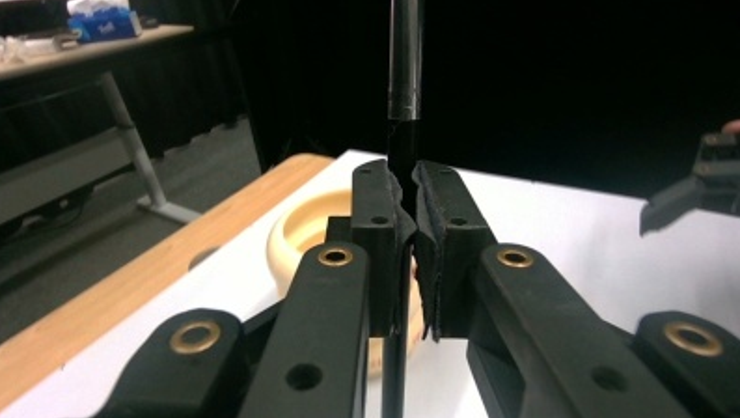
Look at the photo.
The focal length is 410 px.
The spot at pixel (222, 273) is how far from the camera? (Unit: feet)
About 1.2 ft
The spot at pixel (41, 219) is how far from the camera? (Unit: feet)
About 5.8 ft
The spot at pixel (280, 105) is how far from the camera? (Unit: feet)
About 4.4 ft
The spot at pixel (116, 265) is how far from the camera? (Unit: feet)
About 4.9 ft
